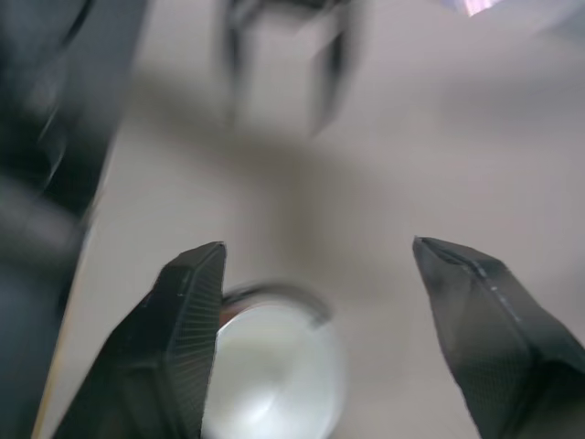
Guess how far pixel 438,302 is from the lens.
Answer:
8.6 centimeters.
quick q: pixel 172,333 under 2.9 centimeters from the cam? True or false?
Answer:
False.
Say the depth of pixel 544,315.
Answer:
6.1 centimeters.
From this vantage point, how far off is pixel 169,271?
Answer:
7.5 centimeters.
